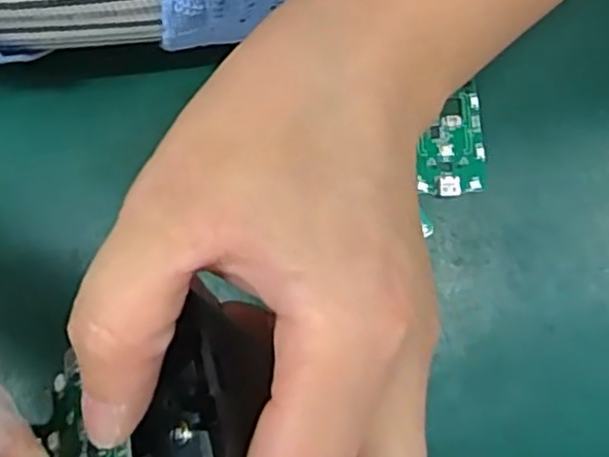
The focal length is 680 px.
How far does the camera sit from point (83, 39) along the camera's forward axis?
0.242 m

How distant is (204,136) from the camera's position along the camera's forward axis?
13.8cm

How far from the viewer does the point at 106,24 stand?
233 millimetres

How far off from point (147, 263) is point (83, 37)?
13.8 centimetres

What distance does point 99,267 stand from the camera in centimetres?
13.9

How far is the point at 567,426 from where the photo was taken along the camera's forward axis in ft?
0.866

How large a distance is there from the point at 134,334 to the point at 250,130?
4.6cm

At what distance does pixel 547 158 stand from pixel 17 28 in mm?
207

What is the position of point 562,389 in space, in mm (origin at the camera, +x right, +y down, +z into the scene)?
(99, 61, 265)

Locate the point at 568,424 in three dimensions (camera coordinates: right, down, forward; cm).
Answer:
(10.0, 7.4, 26.4)

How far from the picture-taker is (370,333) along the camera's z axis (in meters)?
0.126

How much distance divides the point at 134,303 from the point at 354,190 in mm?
48

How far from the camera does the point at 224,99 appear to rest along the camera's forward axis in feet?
0.465

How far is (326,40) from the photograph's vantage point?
0.475 ft

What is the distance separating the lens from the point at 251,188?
131mm

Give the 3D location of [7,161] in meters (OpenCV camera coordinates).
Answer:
(-0.124, -0.029, 0.288)

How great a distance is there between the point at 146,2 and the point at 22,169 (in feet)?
0.343

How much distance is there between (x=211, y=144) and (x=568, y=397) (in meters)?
0.194
